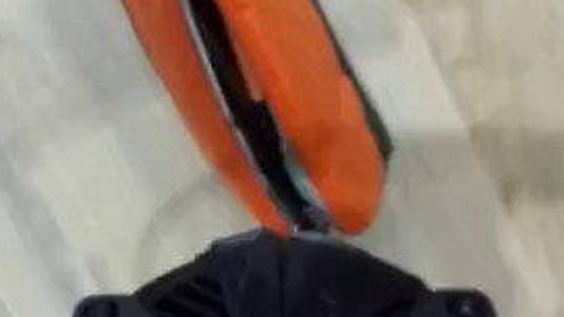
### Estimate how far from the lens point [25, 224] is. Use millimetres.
432 millimetres.

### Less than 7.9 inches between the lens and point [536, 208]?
No.

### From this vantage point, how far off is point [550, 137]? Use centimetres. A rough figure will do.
41 centimetres.

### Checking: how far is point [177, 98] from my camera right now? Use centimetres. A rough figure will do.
37 centimetres.

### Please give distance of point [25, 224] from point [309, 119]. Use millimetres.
201 millimetres.

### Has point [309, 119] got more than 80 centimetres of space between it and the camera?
No.

